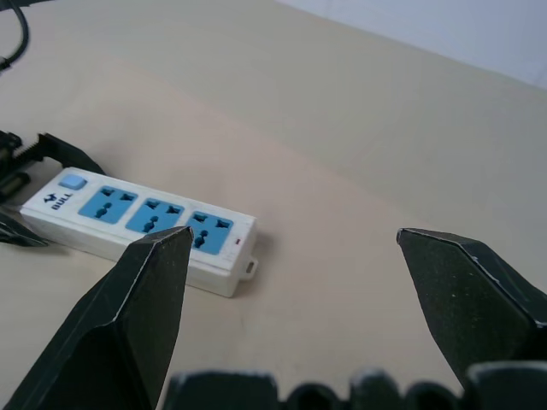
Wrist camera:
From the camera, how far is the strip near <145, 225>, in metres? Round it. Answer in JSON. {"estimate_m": 0.25}
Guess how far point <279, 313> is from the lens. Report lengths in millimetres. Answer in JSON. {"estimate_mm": 246}
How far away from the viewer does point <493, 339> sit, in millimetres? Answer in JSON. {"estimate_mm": 64}
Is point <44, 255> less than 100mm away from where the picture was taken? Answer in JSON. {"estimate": false}
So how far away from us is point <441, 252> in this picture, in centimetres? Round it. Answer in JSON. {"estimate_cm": 8}
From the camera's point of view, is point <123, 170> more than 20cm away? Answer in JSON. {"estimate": true}
